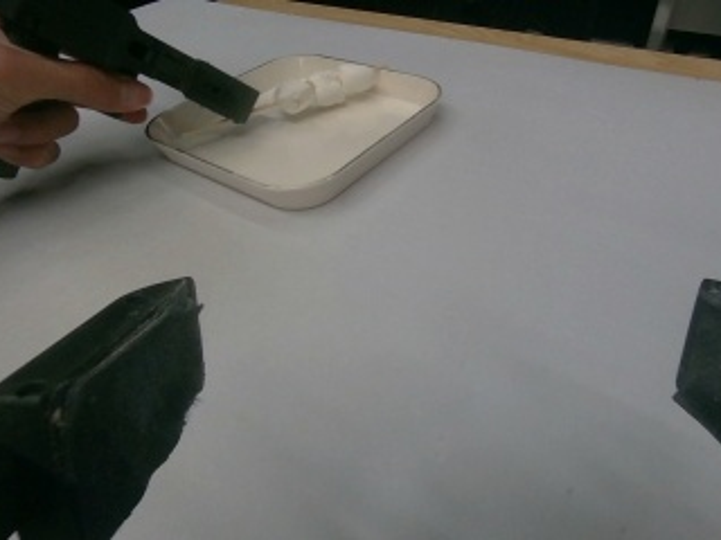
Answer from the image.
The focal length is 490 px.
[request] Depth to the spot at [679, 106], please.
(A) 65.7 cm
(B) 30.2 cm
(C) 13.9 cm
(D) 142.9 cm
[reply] B
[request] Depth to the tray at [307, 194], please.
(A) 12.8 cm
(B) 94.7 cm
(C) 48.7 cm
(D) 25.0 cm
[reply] D
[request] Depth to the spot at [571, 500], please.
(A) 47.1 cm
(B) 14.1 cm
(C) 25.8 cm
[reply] B
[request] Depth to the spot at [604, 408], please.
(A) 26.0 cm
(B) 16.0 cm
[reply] B
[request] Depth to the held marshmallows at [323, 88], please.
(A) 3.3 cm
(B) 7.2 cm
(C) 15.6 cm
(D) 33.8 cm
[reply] D
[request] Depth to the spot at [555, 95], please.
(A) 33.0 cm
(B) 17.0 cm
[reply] A
